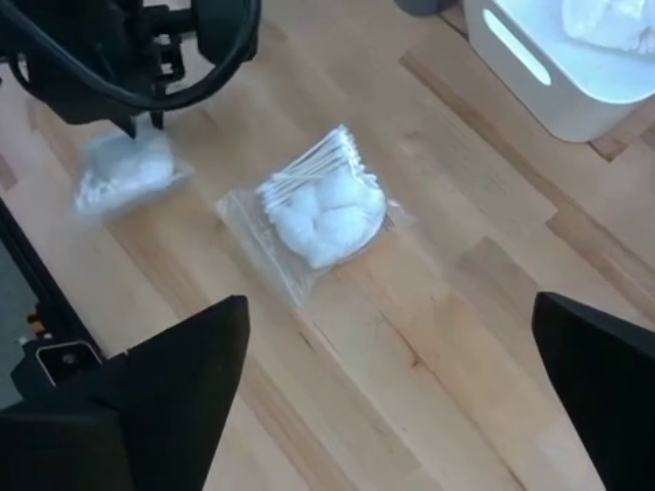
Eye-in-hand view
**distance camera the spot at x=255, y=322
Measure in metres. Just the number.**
0.328

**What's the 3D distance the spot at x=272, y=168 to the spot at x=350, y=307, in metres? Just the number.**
0.121

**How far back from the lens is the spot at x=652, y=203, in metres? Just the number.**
0.265

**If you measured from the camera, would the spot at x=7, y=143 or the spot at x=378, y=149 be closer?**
spot at x=378, y=149

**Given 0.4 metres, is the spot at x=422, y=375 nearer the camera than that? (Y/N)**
Y

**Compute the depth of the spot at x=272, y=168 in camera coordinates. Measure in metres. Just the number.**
0.341

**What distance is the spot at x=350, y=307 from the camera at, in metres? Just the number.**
0.310

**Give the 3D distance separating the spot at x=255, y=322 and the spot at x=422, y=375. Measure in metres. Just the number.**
0.124

